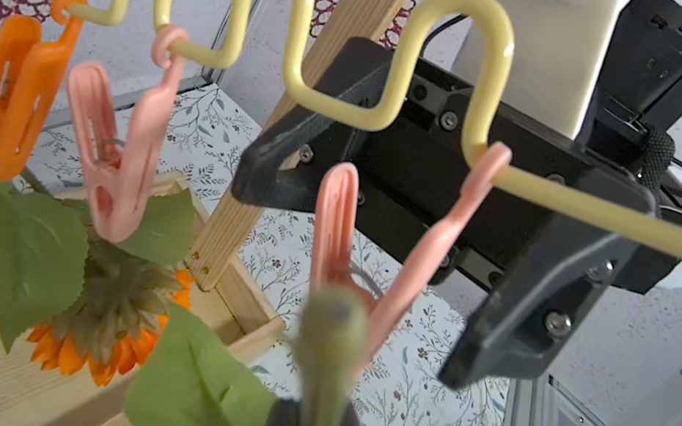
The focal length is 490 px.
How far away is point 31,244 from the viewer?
206 mm

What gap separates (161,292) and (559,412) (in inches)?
30.39

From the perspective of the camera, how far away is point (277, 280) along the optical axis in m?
0.674

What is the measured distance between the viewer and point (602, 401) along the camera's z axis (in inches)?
35.51

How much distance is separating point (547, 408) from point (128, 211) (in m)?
0.834

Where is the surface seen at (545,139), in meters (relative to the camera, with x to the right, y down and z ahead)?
(0.066, -0.023, 0.160)

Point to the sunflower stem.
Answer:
(331, 342)

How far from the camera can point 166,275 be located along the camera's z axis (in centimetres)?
28.2

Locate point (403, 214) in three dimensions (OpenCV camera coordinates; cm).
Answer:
(2.2, 0.0, 18.4)

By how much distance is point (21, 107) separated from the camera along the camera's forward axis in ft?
0.536

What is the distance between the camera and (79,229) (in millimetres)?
205

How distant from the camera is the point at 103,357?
27.1 cm

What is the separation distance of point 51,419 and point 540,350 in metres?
0.427

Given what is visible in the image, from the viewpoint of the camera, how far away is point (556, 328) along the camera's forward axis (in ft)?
0.508
